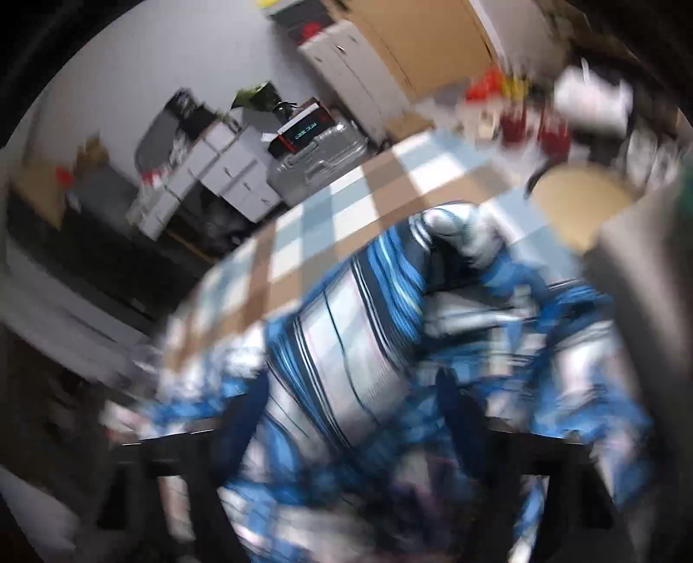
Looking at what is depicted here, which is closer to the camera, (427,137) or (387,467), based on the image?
(387,467)

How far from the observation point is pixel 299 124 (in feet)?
2.834

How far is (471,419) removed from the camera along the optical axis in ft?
0.249

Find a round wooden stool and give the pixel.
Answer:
(580, 195)

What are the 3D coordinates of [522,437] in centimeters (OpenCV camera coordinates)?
(5.0, 4.1, 6.1)

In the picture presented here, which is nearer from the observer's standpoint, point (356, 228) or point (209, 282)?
point (356, 228)

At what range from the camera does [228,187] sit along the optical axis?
1.210 meters

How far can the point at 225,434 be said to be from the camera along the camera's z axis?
66 mm

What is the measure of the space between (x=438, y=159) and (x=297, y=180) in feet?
2.861

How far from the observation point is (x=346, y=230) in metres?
0.352

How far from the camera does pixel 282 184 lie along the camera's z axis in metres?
1.057

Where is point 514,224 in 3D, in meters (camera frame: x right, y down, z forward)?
(0.154, -0.073, 0.216)

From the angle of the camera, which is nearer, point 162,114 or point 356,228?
point 356,228

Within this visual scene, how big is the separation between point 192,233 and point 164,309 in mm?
752

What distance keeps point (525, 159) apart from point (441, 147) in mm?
658

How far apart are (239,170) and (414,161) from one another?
114.7cm

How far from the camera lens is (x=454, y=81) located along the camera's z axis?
47.25 inches

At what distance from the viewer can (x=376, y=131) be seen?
1.056 m
